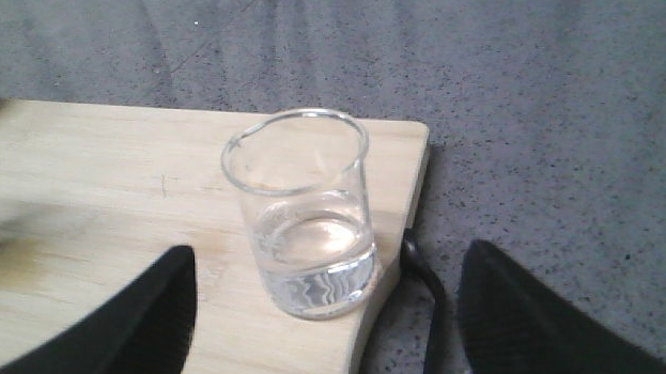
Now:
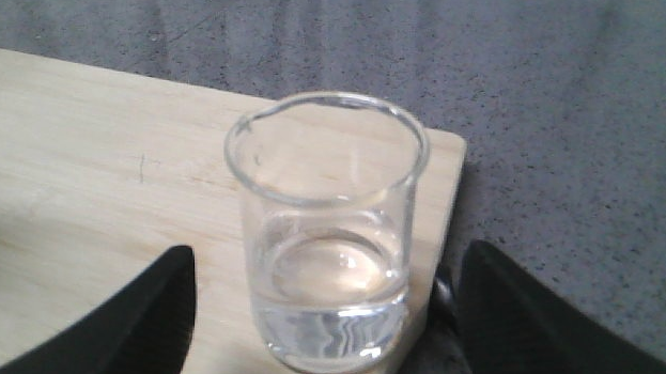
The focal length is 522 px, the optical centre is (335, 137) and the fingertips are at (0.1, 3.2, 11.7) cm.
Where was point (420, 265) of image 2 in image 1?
[390, 231]
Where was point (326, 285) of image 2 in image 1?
[315, 252]
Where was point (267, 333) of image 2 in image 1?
[274, 294]
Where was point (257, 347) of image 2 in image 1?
[268, 305]
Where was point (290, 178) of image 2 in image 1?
[274, 177]
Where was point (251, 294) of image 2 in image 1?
[258, 268]
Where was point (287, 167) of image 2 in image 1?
[271, 169]
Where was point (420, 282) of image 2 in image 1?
[390, 244]
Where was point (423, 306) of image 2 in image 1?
[394, 261]
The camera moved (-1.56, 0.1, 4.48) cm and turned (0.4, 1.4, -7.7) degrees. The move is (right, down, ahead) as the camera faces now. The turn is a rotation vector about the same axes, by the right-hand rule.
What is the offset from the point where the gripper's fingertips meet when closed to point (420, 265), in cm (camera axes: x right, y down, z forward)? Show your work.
Match in image 1: (390, 231)
Lens distortion: small
Without the rotation = (390, 231) rotated by (-0.4, -1.4, 7.7) degrees = (364, 240)
Parallax in x = 364 − 420 = -56 px
Pixels from centre = 364 − 335 = 29 px
Depth = (focal length × move right − pixels from centre × move ahead) / parallax = (522 × (-1.56) − 29 × 4.48) / (-56) = (-814.32 − 129.92) / (-56) = -944.24 / (-56) = 16.9 cm
Right of the camera = (x − centre x) × depth / focal length = (420 − 335) × 16.9 / 522 = 2.8 cm
Down from the camera = (y − centre y) × depth / focal length = (265 − 137) × 16.9 / 522 = 4.1 cm
From the fingertips = (right, down, depth) − fingertips = (2.8, 4.1, 16.9) − (0.1, 3.2, 11.7) = (2.7, 0.9, 5.2) cm
Between the fingers? no
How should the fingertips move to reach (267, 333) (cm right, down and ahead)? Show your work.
Match in image 1: (274, 294)
Lens distortion: small
Without the rotation = (274, 294) rotated by (-0.4, -1.4, 7.7) degrees = (240, 288)
Parallax in y = 288 − 333 = -45 px
Pixels from centre = 288 − 137 = 151 px
Depth = (focal length × move down − pixels from centre × move ahead) / parallax = (522 × 0.1 − 151 × 4.48) / (-45) = (52.2 − 676.48) / (-45) = -624.28 / (-45) = 13.9 cm
Right of the camera = (x − centre x) × depth / focal length = (267 − 335) × 13.9 / 522 = -1.8 cm
Down from the camera = (y − centre y) × depth / focal length = (333 − 137) × 13.9 / 522 = 5.2 cm
From the fingertips = (right, down, depth) − fingertips = (-1.8, 5.2, 13.9) − (0.1, 3.2, 11.7) = (-1.9, 2.0, 2.2) cm
Between the fingers? no
